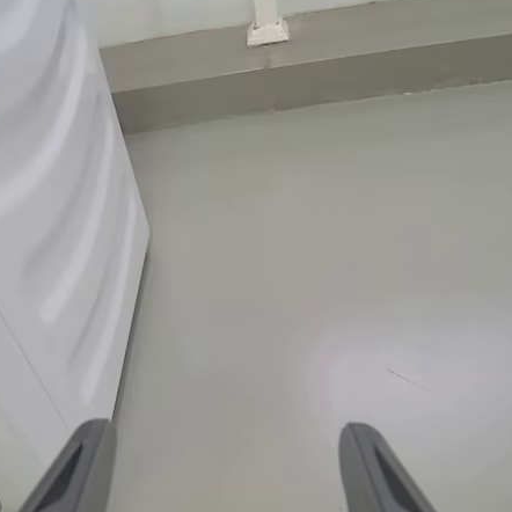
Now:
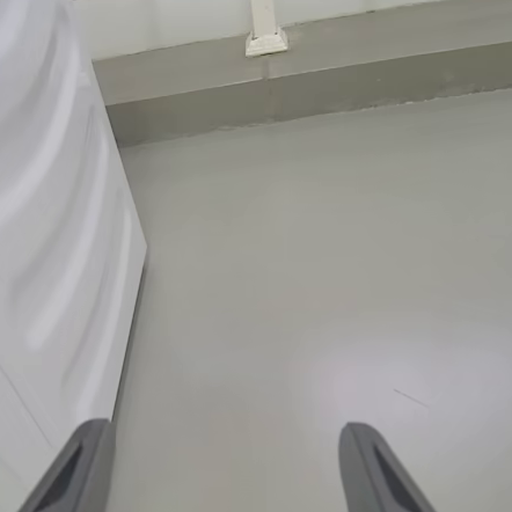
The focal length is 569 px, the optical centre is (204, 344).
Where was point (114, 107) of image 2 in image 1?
[119, 94]
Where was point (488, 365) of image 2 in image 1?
[479, 347]
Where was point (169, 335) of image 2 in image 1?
[172, 317]
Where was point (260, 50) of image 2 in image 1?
[261, 39]
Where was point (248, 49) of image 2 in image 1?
[250, 38]
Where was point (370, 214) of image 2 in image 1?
[368, 202]
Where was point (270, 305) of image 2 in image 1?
[270, 289]
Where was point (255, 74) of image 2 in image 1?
[257, 64]
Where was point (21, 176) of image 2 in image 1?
[34, 159]
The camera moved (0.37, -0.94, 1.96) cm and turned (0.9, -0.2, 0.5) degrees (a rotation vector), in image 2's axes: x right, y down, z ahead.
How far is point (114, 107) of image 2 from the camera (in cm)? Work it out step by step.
Same point in image 1: (119, 94)
Lens distortion: small
Corrected for the turn = (119, 94) rotated by (-0.9, 0.2, -0.5) degrees = (119, 105)
Shift in x = 119 - 114 = 5 px, too small to triangulate
Estimated depth: about 85.7 cm
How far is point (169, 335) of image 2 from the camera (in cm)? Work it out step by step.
Same point in image 1: (172, 317)
Lens distortion: small
Corrected for the turn = (172, 317) rotated by (-0.9, 0.2, -0.5) degrees = (174, 326)
Shift in y = 326 - 335 = -9 px, too small to triangulate
Estimated depth: about 59.3 cm
